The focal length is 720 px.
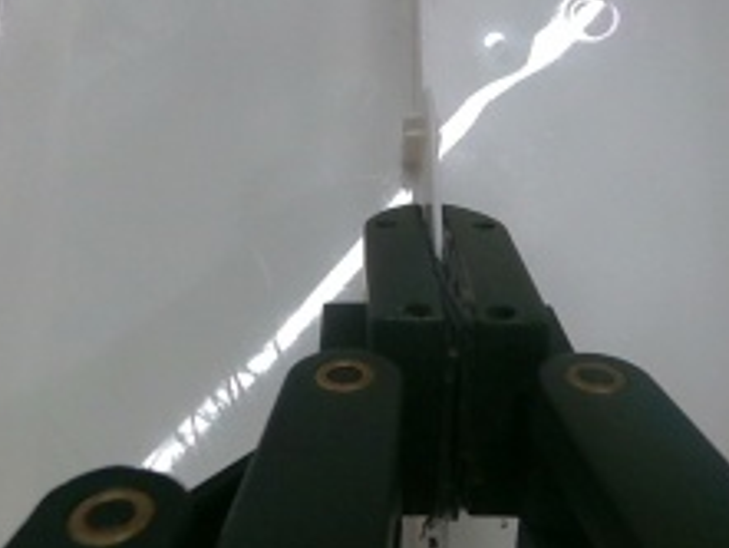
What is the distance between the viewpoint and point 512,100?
165 mm

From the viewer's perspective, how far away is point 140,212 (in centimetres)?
16.4

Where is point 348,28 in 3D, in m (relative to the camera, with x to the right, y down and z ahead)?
(-0.004, -0.059, 0.171)

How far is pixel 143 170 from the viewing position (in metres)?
0.166

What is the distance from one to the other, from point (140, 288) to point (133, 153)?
0.032 m

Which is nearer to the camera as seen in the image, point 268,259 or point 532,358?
point 532,358

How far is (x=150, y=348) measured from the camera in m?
0.158

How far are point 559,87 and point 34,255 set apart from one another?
0.125 m

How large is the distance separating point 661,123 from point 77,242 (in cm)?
13.5

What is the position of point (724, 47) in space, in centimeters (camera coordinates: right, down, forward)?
(8.4, -5.3, 16.4)

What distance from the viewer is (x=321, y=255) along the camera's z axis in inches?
6.33

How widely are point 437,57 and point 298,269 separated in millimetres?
59

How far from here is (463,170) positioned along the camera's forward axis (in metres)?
0.162

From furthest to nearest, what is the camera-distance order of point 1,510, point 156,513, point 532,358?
point 1,510 > point 532,358 > point 156,513

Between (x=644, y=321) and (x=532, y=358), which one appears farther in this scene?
(x=644, y=321)

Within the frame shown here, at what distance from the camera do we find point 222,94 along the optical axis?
0.554 feet

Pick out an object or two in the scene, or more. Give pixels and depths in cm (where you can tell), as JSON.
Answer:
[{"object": "thin upright divider", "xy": [420, 130]}, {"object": "tray", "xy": [94, 212], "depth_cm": 16.4}]

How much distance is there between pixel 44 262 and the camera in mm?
162
